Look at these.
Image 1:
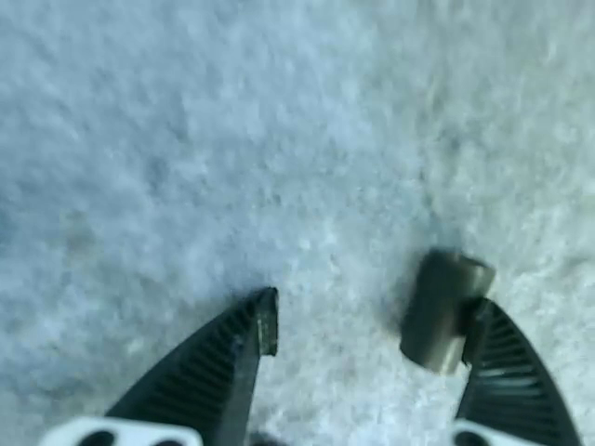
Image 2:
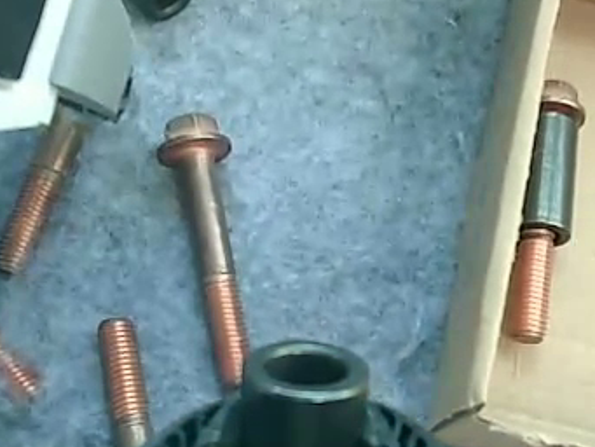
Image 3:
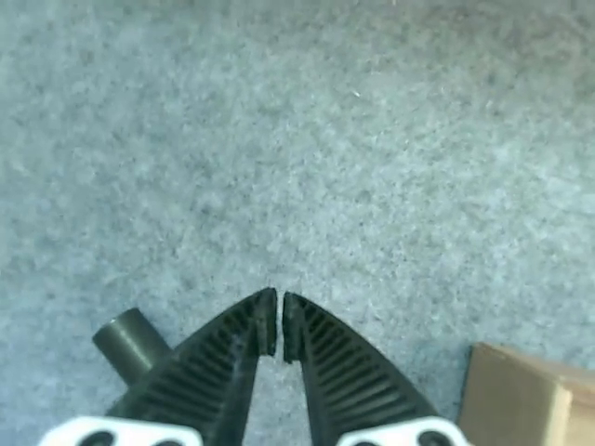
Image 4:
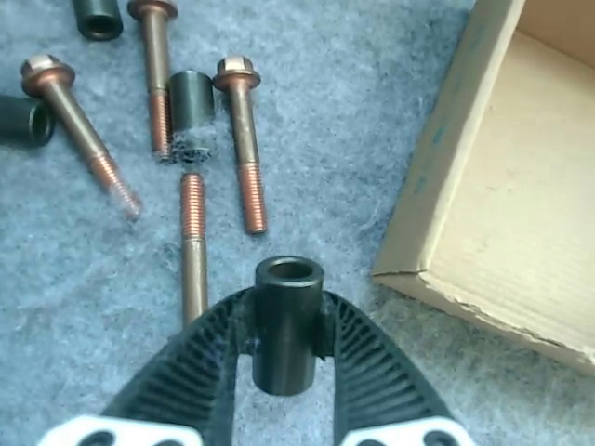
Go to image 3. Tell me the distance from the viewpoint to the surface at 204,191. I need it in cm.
approximately 16.3 cm

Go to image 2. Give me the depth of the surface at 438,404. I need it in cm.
approximately 19.0 cm

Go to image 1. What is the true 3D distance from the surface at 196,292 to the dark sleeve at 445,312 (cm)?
approximately 7.1 cm

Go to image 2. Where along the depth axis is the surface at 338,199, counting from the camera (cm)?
approximately 22.8 cm

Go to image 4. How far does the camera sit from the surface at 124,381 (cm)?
approximately 16.3 cm

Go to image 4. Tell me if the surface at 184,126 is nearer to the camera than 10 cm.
no

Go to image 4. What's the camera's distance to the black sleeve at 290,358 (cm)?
approximately 11.9 cm

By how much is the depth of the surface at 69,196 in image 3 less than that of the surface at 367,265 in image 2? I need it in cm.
5.9 cm

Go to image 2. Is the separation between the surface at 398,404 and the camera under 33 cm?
yes

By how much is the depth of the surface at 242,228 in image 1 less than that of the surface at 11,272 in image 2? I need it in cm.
9.9 cm

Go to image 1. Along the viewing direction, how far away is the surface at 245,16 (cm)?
approximately 10.2 cm

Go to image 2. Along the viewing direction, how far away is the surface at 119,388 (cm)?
approximately 20.0 cm

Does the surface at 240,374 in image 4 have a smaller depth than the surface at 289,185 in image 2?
yes

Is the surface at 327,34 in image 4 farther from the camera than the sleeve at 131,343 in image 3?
yes

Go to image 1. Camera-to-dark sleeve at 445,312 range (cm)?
approximately 12.1 cm

